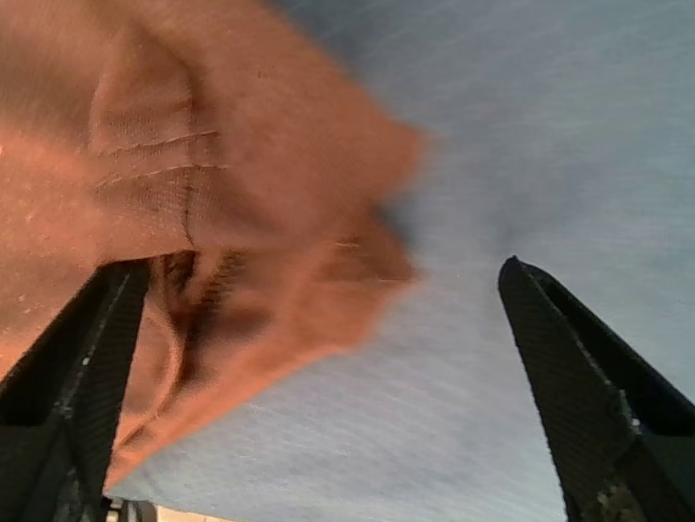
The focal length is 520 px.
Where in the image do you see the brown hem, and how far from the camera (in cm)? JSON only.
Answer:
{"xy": [250, 297], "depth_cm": 14.8}

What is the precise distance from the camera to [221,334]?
0.151m

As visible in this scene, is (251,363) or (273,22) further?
(251,363)

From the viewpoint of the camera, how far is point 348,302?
151mm

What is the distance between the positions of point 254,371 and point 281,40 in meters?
0.094

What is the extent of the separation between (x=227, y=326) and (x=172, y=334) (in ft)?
0.054

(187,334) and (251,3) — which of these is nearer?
(251,3)

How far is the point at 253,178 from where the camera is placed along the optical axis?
0.130 metres

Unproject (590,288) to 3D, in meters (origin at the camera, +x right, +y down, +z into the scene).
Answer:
(0.064, 0.007, 0.145)

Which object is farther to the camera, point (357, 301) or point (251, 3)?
point (357, 301)

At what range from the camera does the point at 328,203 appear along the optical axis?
0.444 ft

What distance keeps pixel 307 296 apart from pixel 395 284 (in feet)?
0.083

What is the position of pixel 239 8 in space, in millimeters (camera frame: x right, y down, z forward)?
(-23, -53, 108)

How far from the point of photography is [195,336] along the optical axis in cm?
15.0

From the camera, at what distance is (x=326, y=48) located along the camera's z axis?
0.115 m

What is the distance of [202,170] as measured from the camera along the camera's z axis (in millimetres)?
128

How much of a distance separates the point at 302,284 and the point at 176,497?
154 millimetres

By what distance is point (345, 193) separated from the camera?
0.135 metres
